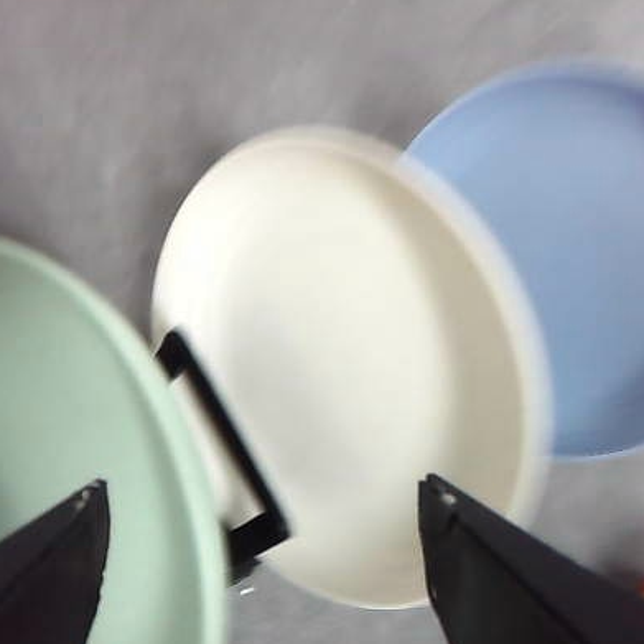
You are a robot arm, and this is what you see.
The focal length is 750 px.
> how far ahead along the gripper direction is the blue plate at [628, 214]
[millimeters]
Around 251 mm forward.
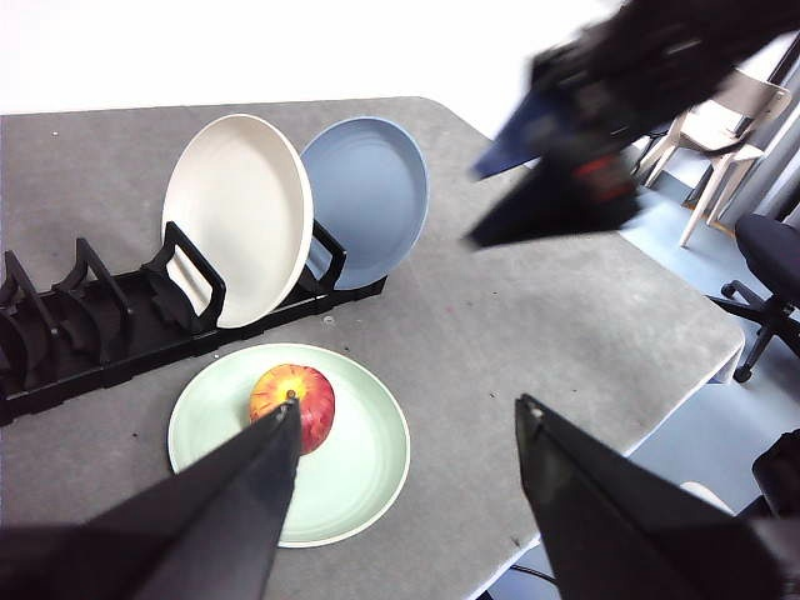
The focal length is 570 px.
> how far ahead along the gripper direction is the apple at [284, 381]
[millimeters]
Around 299 mm forward.
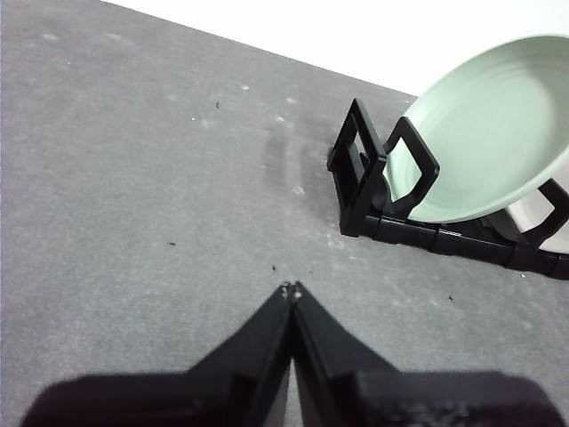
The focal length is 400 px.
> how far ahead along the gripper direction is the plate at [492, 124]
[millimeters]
Around 269 mm forward.
